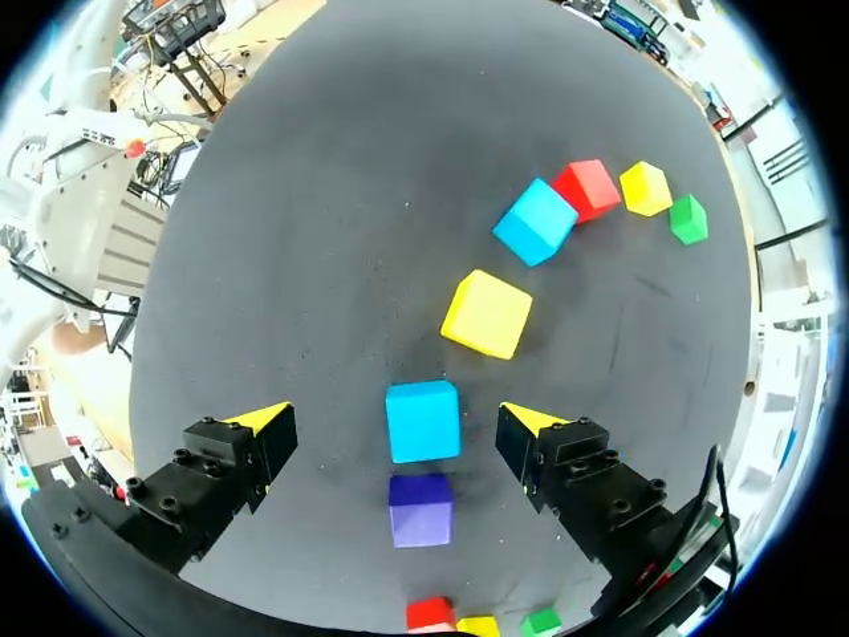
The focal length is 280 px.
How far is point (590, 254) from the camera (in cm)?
14.4
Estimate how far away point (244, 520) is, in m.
0.129
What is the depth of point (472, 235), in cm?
14.5
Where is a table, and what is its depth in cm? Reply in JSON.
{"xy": [333, 199], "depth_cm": 14.7}
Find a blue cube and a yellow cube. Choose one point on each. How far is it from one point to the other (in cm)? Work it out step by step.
Blue cube: at (422, 420), depth ≈ 10.8 cm
Yellow cube: at (487, 315), depth ≈ 11.0 cm
Difference in the image plane ≈ 5.0 cm
Depth difference = 11.0 - 10.8 = 0.2 cm
Total distance = sqrt(difference in the image plane^2 + depth difference^2) = sqrt(5.0^2 + 0.2^2) = 5.0 cm
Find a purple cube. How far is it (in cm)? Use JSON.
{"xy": [421, 507], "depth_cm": 10.3}
